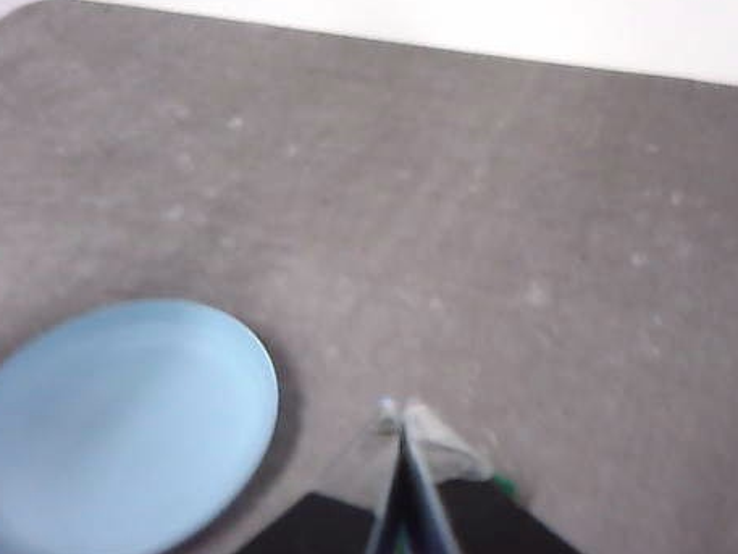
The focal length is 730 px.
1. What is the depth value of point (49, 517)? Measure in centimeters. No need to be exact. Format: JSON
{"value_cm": 43}
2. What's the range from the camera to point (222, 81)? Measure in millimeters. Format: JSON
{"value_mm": 795}
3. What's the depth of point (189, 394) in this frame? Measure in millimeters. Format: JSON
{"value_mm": 489}
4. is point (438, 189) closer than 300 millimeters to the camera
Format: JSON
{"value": false}
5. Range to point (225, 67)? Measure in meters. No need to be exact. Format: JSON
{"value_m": 0.82}
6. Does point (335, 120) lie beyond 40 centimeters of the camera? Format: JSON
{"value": true}
